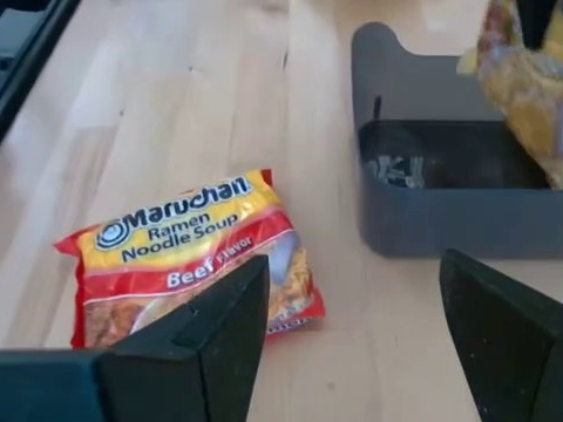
- What about the dark grey tray at (492, 201), within 20 centimetres of the jaw tips? (Y/N)
= Y
- Tell me the gap between the fingertips and the beef packet at (194, 264). Use centimeters. Just the number.
= 12.3
